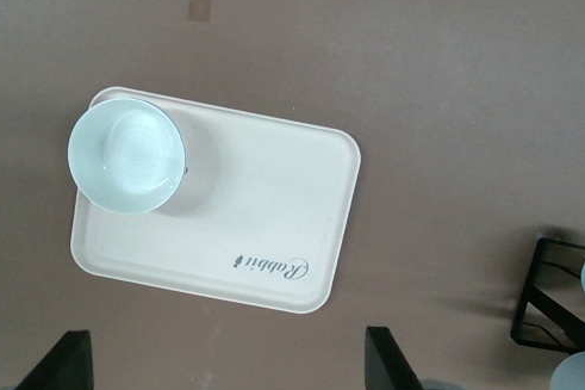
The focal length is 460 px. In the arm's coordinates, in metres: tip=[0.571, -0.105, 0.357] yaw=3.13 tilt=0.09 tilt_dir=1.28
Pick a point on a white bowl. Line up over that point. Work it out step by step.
White bowl: at (125, 144)
Where the gripper would land: (258, 161)
Offset right in the image ≈ -0.146 m
Offset up in the image ≈ 0.023 m
Image right, in the arm's axes = (cos(yaw), sin(yaw)) = (cos(3.13), sin(3.13)) = (-1.000, 0.012)
Image up, in the arm's axes = (-sin(yaw), cos(yaw)) = (-0.012, -1.000)
Move = offset right * image right + offset up * image up = -0.146 * (-1.000, 0.012) + 0.023 * (-0.012, -1.000) = (0.146, -0.025) m
Target = tip + move = (0.571, -0.105) + (0.146, -0.025) = (0.717, -0.130) m
Distance to move = sqrt(0.146^2 + (-0.025)^2) = 0.148 m
Lined up before moving (within 0.02 m)? 0.148 >= 0.02, so no
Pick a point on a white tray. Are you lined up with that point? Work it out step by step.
White tray: at (249, 231)
Where the gripper would land: (258, 161)
Offset right in the image ≈ -0.013 m
Offset up in the image ≈ -0.082 m
Image right, in the arm's axes = (cos(yaw), sin(yaw)) = (cos(3.13), sin(3.13)) = (-1.000, 0.012)
Image up, in the arm's axes = (-sin(yaw), cos(yaw)) = (-0.012, -1.000)
Move = offset right * image right + offset up * image up = -0.013 * (-1.000, 0.012) + (-0.082) * (-0.012, -1.000) = (0.014, 0.082) m
Target = tip + move = (0.571, -0.105) + (0.014, 0.082) = (0.585, -0.023) m
Distance to move = sqrt(0.014^2 + 0.082^2) = 0.083 m
Lined up (within 0.02 m)? 0.083 >= 0.02, so no
